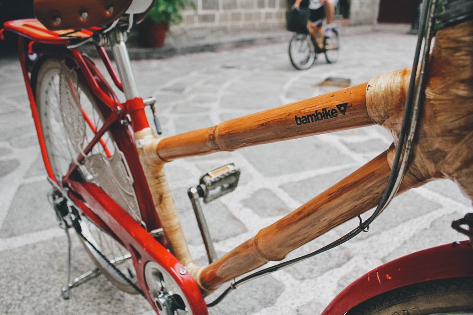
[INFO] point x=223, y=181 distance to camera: 1.185 m
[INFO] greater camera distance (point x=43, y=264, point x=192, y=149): Point x=43, y=264
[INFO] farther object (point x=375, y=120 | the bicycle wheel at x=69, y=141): The bicycle wheel at x=69, y=141
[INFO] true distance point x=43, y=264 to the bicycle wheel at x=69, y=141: 0.370 m
